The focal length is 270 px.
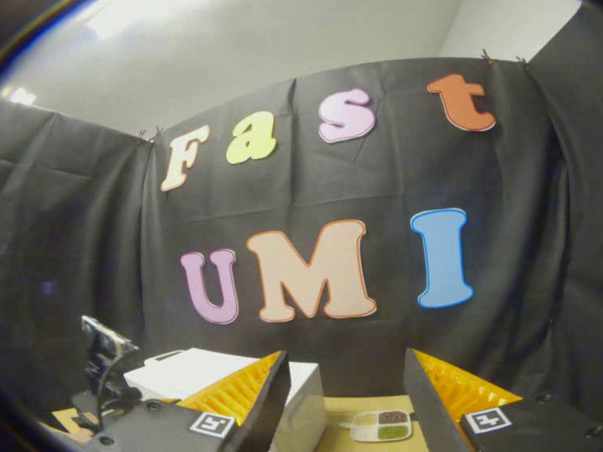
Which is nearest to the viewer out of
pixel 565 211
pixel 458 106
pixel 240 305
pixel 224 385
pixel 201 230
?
pixel 224 385

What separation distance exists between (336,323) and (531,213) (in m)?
0.689

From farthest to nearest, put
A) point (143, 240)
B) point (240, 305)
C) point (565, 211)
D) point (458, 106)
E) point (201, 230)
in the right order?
point (143, 240) → point (201, 230) → point (240, 305) → point (458, 106) → point (565, 211)

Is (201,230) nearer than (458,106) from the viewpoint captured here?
No

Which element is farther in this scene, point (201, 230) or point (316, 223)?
point (201, 230)

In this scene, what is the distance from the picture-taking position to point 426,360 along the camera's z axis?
0.378 ft

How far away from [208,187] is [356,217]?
0.588 metres

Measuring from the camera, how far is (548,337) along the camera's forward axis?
46.0 centimetres

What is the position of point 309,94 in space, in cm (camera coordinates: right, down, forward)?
(0.9, -55.4, 85.6)

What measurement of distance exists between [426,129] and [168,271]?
114.5 cm

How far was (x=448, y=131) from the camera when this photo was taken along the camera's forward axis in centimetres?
64.4

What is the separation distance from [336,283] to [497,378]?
0.662 m

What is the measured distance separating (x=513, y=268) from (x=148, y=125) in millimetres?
2012

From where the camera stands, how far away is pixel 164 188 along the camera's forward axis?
1094mm

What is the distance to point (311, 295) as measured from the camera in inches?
29.23

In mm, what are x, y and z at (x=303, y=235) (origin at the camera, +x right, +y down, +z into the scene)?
(7, 31, 776)

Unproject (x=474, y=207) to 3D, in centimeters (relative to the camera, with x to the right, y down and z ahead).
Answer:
(47.2, -6.9, 60.2)

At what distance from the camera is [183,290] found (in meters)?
0.956

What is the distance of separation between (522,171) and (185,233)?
1210 millimetres

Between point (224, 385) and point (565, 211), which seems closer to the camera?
point (224, 385)

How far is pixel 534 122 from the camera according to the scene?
511mm

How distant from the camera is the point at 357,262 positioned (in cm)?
70.5

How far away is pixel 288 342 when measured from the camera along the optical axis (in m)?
0.758
